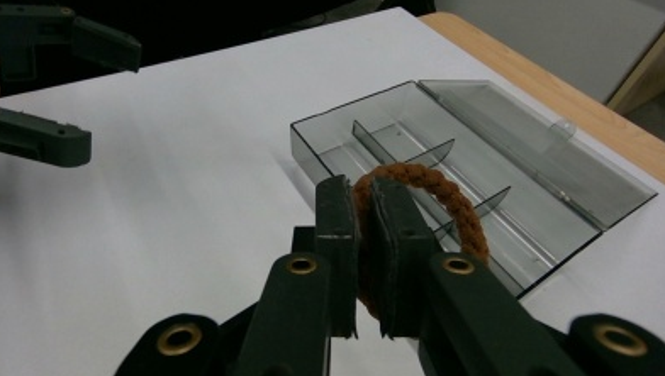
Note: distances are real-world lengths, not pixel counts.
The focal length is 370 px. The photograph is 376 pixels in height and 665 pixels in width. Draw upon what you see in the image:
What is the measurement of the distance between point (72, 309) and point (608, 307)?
339 millimetres

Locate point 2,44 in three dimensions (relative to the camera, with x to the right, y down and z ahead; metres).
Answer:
(-0.189, -0.082, 0.206)

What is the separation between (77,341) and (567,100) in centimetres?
50.4

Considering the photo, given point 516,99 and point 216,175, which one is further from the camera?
point 516,99

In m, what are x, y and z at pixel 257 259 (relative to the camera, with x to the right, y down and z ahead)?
(-0.051, 0.049, 0.249)

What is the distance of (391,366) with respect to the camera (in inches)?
8.33

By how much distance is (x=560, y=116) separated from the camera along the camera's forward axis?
369 mm

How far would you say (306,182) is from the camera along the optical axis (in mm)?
297

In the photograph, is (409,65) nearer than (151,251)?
No

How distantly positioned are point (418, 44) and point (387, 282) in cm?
42.6

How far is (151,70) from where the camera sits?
382mm

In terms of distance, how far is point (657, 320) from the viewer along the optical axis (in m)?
0.239

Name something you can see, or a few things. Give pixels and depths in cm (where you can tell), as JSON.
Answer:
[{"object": "brown braided ring", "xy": [448, 204]}, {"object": "box", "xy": [486, 161], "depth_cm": 28.5}]

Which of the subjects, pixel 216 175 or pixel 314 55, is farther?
pixel 314 55

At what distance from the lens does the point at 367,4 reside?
6.247 ft

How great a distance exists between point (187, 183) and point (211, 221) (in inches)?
1.67

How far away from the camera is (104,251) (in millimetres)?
246

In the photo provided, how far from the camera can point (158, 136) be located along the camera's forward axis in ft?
1.047
